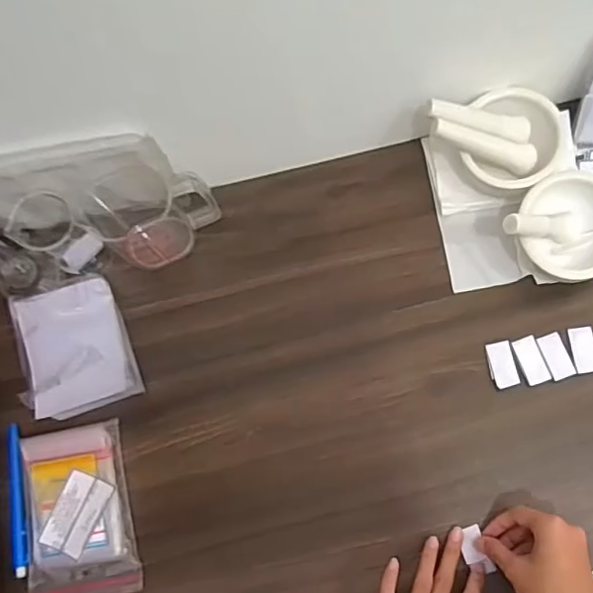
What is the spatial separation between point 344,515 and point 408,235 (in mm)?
279

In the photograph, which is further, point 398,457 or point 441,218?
point 441,218

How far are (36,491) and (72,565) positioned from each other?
0.075 m

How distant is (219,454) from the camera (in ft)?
1.741

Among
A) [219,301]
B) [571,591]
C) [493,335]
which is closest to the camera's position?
[571,591]

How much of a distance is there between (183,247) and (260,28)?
211 mm

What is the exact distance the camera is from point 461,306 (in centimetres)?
52.7

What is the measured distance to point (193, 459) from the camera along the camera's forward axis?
53.3cm

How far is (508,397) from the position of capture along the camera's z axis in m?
0.488

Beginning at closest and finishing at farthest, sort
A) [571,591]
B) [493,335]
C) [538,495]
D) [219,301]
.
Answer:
1. [571,591]
2. [538,495]
3. [493,335]
4. [219,301]

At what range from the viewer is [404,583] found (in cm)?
45.1

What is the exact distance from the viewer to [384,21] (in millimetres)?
561

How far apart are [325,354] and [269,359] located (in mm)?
54

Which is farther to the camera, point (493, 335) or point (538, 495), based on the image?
point (493, 335)

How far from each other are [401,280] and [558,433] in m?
0.210

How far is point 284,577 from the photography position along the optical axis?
1.582ft

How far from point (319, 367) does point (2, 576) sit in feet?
1.097

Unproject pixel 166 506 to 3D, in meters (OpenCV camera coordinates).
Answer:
(-0.118, 0.196, 0.520)

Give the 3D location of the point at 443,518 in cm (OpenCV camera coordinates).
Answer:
(13.2, 20.1, 46.6)

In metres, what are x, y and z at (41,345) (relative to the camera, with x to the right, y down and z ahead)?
(-0.220, 0.051, 0.549)

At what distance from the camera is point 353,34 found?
571 mm

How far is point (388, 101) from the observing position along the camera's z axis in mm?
581

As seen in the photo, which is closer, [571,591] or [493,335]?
[571,591]
